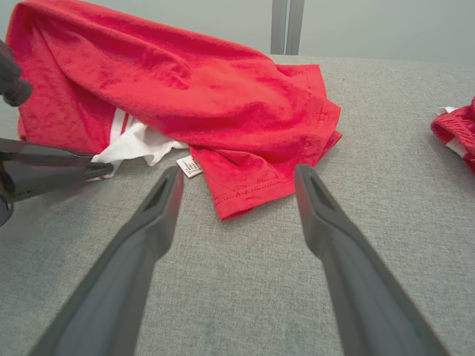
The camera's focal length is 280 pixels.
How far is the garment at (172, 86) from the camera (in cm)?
28.6
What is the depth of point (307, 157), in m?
0.239
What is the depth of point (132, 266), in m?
0.069
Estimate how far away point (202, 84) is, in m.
0.277
